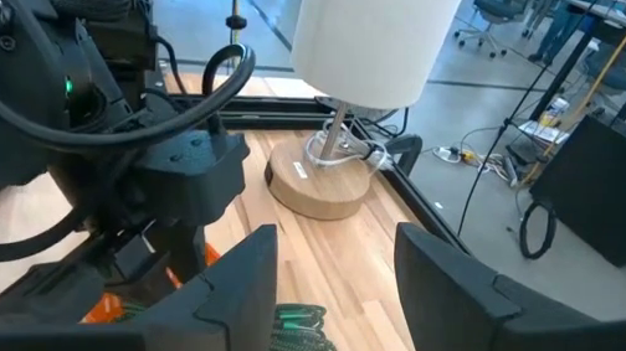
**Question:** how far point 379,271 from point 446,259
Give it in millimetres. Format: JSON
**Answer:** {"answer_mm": 407}

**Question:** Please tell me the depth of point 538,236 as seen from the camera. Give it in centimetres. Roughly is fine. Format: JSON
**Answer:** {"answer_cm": 213}

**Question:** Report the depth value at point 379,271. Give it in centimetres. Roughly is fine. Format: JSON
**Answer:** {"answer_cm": 48}

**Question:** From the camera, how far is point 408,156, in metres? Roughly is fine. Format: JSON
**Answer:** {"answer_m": 0.68}

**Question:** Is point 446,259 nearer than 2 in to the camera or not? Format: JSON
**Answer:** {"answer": false}

